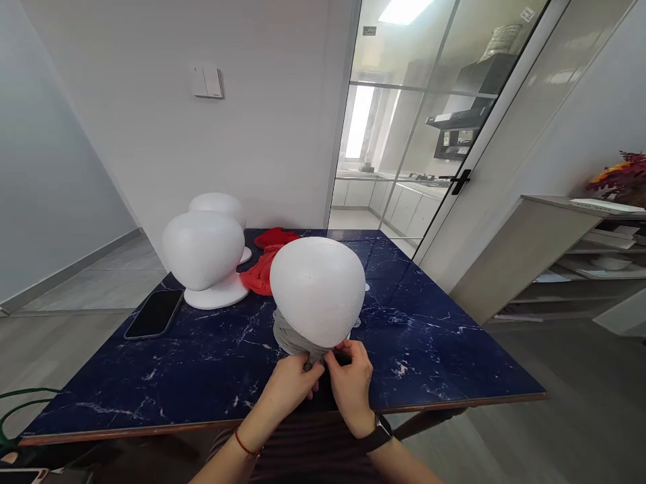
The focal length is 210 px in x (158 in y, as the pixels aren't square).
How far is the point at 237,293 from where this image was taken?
1.706ft

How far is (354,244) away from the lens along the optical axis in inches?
33.39

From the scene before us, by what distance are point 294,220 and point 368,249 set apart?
36.2 cm

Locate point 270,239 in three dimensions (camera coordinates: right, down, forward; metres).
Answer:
(-0.208, -0.015, 0.809)

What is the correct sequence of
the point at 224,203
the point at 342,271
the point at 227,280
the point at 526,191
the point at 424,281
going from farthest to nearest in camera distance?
1. the point at 526,191
2. the point at 424,281
3. the point at 224,203
4. the point at 227,280
5. the point at 342,271

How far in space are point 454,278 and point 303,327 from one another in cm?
146.6

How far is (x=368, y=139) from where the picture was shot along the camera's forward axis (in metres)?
3.10

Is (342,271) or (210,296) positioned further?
(210,296)

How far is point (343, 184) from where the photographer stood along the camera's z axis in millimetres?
3110

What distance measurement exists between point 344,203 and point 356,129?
1424mm

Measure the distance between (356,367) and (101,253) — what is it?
2.73 m

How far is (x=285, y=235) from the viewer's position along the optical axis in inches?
33.56

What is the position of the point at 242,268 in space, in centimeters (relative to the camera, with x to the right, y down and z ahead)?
(-26.1, 11.2, 65.8)

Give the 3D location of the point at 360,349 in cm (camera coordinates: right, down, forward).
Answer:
(6.2, 24.0, 35.4)

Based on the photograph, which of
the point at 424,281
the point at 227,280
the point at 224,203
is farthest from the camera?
the point at 424,281

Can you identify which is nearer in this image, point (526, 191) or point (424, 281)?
point (424, 281)

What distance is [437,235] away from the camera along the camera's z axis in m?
1.43

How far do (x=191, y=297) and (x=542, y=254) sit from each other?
150.3 centimetres

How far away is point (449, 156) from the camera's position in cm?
315.3

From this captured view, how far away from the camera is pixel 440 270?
1.49m

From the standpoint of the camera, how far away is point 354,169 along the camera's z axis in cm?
328.9

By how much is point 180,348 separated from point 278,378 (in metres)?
0.24
